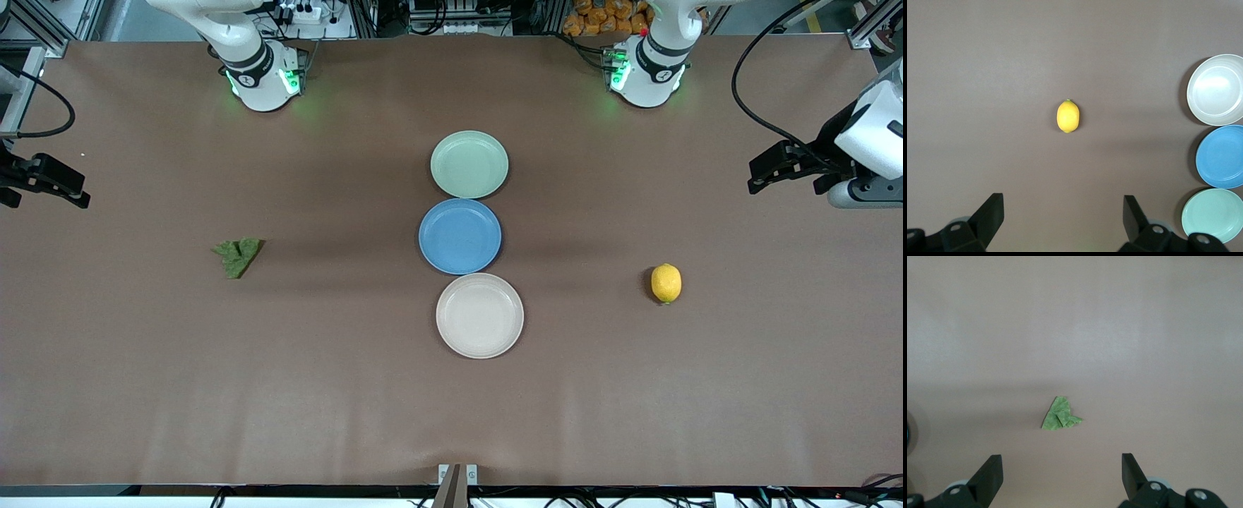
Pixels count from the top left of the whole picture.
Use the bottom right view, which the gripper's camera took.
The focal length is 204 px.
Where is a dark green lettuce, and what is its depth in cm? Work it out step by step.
Location: (1060, 415)
Opposite edges: (1048, 410), (1075, 423)
Apparent size = √((1075 − 1048)² + (423 − 410)²) = 30 px
Actual size ≈ 9.2 cm
Distance = focal length × actual size / apparent size = 204 × 9.2 / 30 = 62.6 cm
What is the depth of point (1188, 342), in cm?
62.0
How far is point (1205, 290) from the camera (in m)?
0.605
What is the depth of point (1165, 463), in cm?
65.9
